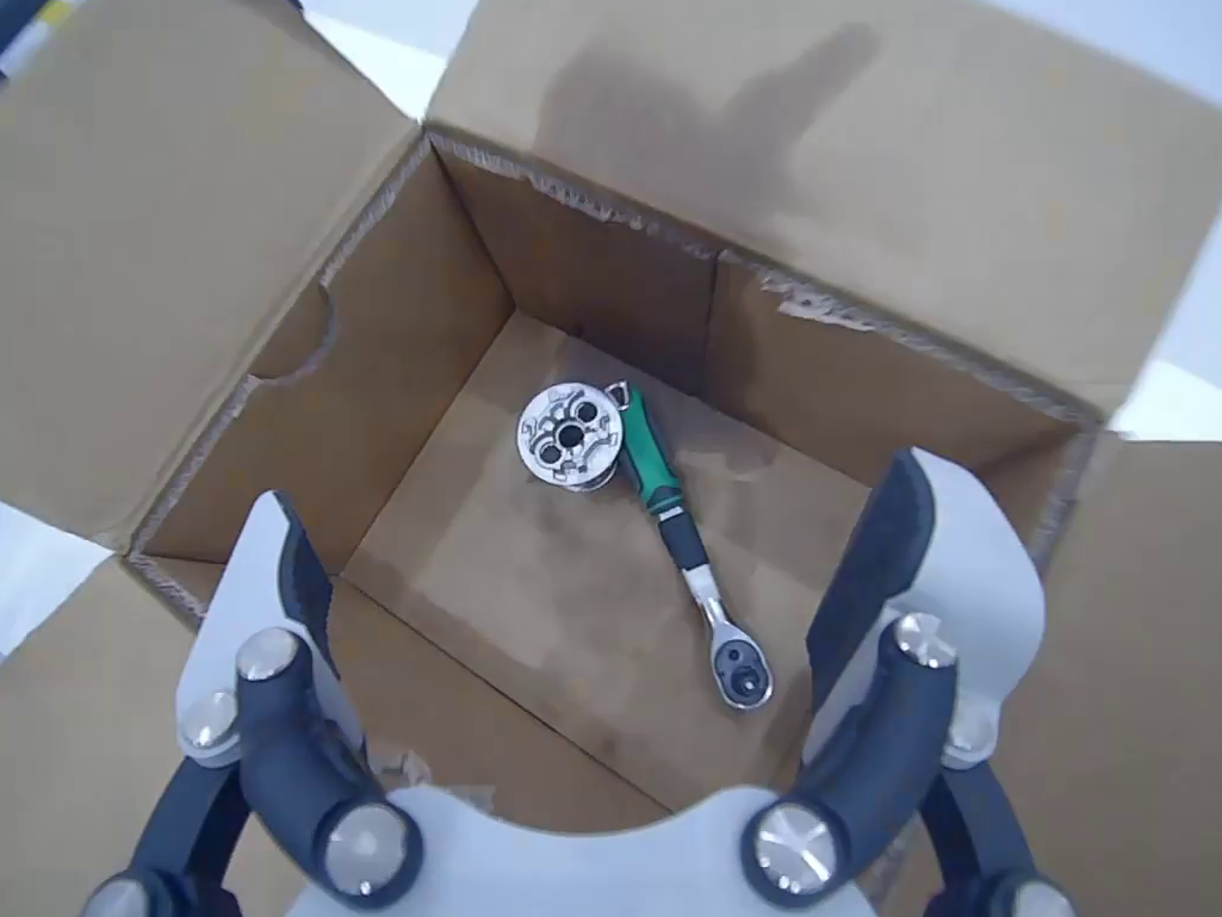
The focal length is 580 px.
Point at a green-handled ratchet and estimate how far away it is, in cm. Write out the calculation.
Position in the image: (740, 673)
Edge pixels: (617, 381), (756, 707)
Apparent size = sqrt((756 - 617)**2 + (707 - 381)**2) = 354 px
True size ~ 20.3 cm
Distance = focal length * true size / apparent size = 580 * 20.3 / 354 = 33.3 cm
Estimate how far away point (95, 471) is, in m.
0.221
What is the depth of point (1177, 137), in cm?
18.8
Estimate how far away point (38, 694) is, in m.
0.202
